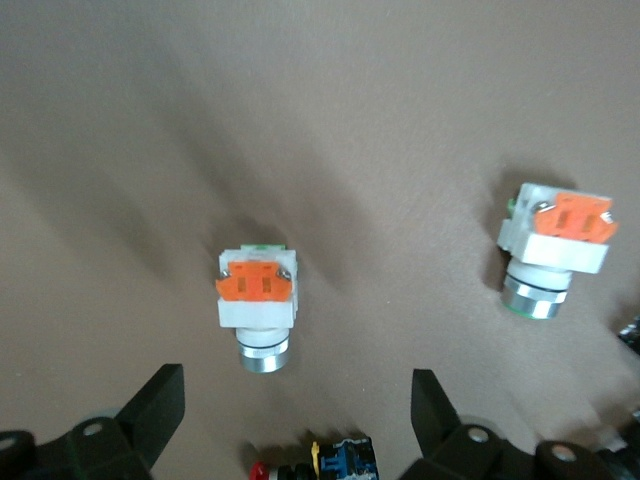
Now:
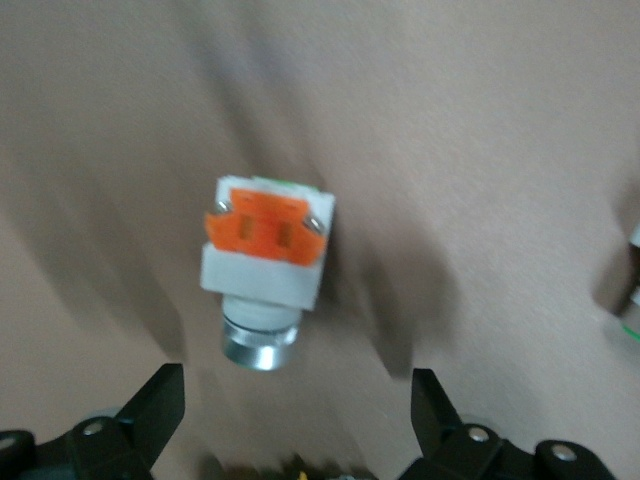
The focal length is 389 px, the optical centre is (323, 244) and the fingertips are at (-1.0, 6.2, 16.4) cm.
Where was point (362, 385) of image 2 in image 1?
[343, 370]
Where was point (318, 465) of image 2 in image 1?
[325, 435]
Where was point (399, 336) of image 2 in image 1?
[361, 330]
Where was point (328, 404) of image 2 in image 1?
[322, 389]
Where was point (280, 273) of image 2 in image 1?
[268, 309]
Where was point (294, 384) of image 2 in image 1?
[295, 378]
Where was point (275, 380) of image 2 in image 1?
[281, 377]
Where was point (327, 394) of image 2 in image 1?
[320, 381]
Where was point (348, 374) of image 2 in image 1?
[332, 364]
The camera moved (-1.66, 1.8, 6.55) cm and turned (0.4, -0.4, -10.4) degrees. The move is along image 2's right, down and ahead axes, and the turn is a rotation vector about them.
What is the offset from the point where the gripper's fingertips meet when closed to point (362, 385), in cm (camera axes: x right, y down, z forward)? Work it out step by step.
Same point in image 1: (343, 370)
Lens distortion: small
With the camera's turn undone = (343, 370) rotated by (-0.4, 0.4, 10.4) degrees = (322, 375)
Disparity in x = 322 − 362 = -40 px
Pixels from centre = 322 − 323 = -1 px
Depth = (focal length × move right − pixels from centre × move ahead) / disparity = (389 × (-1.66) − (-1) × 6.55) / (-40) = (-645.74 − (-6.55)) / (-40) = -639.19 / (-40) = 16.0 cm
Right of the camera = (x − centre x) × depth / focal length = (362 − 323) × 16.0 / 389 = 1.6 cm
Down from the camera = (y − centre y) × depth / focal length = (385 − 244) × 16.0 / 389 = 5.8 cm
From the fingertips = (right, down, depth) − fingertips = (1.6, 5.8, 16.0) − (-1.0, 6.2, 16.4) = (2.6, -0.4, -0.4) cm
Is that point where the fingertips would close? maybe
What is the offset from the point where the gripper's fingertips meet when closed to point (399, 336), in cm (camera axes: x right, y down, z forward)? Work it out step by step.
Same point in image 1: (361, 330)
Lens distortion: small
With the camera's turn undone = (361, 330) rotated by (-0.4, 0.4, 10.4) degrees = (347, 339)
Disparity in x = 347 − 399 = -52 px
Pixels from centre = 347 − 323 = 24 px
Depth = (focal length × move right − pixels from centre × move ahead) / disparity = (389 × (-1.66) − 24 × 6.55) / (-52) = (-645.74 − 157.2) / (-52) = -802.94 / (-52) = 15.4 cm
Right of the camera = (x − centre x) × depth / focal length = (399 − 323) × 15.4 / 389 = 3.0 cm
Down from the camera = (y − centre y) × depth / focal length = (336 − 244) × 15.4 / 389 = 3.6 cm
From the fingertips = (right, down, depth) − fingertips = (3.0, 3.6, 15.4) − (-1.0, 6.2, 16.4) = (4.0, -2.6, -1.0) cm
Is that point where the fingertips would close? no
